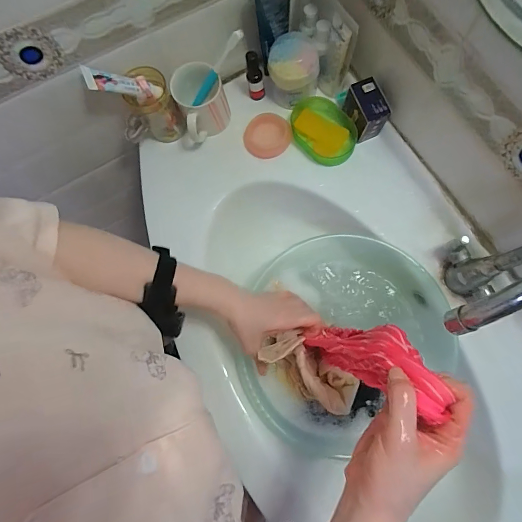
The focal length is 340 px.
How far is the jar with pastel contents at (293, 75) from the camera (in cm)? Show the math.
Edges: (291, 32), (291, 109)
True size ≈ 13.0 cm
Apparent size = 109 - 32 = 77 px
Depth = focal length × true size / apparent size = 340 × 13.0 / 77 = 57.4 cm
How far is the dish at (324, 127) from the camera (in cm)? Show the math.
Edges: (324, 97), (324, 165)
True size ≈ 11.7 cm
Apparent size = 165 - 97 = 68 px
Depth = focal length × true size / apparent size = 340 × 11.7 / 68 = 58.5 cm
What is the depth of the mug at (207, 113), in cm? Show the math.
Edges: (188, 63), (213, 136)
True size ≈ 12.8 cm
Apparent size = √((213 - 188)² + (136 - 63)²) = 77 px
Depth = focal length × true size / apparent size = 340 × 12.8 / 77 = 56.5 cm
